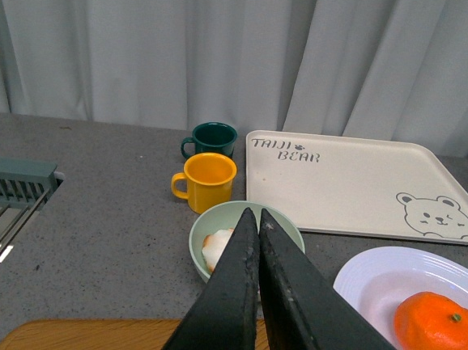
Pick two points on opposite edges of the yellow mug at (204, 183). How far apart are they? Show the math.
Actual span ≈ 9.2 cm
Opposite edges: (188, 203), (227, 157)
Span in the image = sqrt((227 - 188)^2 + (203 - 157)^2) = 60 px
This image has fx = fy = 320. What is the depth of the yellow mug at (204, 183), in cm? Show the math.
Depth = focal length * actual span / span in the image = 320 * 9.2 / 60 = 49.1 cm
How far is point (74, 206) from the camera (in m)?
0.49
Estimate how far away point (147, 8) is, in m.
0.57
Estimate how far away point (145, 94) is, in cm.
66.9
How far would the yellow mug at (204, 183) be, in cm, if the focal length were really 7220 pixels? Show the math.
Depth = focal length * actual span / span in the image = 7220 * 9.2 / 60 = 1107.1 cm
